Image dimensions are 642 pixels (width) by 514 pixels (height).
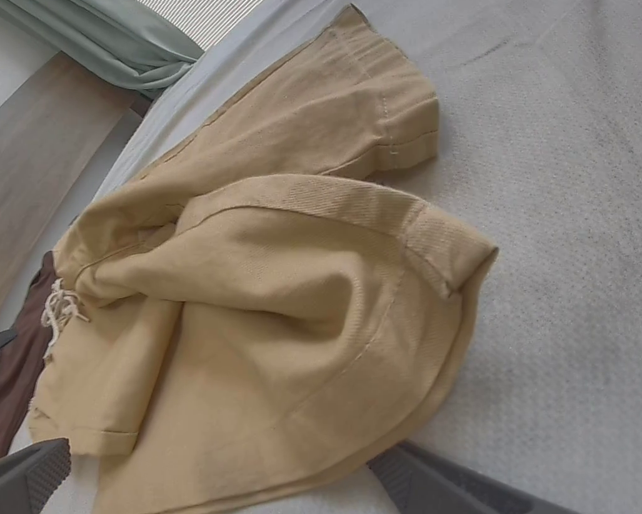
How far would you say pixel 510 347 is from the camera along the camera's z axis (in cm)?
7.9

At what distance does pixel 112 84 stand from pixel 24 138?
1.510 feet

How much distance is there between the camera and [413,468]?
6.9 cm

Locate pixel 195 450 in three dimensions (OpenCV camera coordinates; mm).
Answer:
(-48, 81, 113)

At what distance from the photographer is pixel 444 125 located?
13.3cm

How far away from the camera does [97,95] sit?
99.6cm

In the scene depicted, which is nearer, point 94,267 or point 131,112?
point 94,267

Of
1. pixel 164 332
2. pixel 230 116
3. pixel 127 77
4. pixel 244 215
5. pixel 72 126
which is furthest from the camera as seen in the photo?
pixel 127 77

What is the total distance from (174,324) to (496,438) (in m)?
0.16

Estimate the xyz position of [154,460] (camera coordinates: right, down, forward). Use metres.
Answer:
(-0.073, 0.097, 0.120)

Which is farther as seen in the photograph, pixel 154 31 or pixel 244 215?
pixel 154 31

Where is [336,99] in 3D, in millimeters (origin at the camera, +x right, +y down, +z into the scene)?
(9, -63, 128)

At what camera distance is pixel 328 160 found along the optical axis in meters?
0.12

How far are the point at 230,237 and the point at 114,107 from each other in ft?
4.41

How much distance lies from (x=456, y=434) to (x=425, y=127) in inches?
3.77

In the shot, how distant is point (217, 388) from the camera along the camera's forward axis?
4.95 inches

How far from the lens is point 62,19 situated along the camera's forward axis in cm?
78.4

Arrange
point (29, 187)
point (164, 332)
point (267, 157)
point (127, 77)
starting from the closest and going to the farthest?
point (267, 157), point (164, 332), point (29, 187), point (127, 77)

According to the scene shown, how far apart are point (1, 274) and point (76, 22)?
37.87 inches

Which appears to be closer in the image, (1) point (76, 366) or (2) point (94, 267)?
(2) point (94, 267)

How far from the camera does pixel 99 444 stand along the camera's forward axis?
4.79 inches

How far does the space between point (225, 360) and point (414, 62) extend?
7.14 inches

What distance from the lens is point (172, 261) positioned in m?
0.12
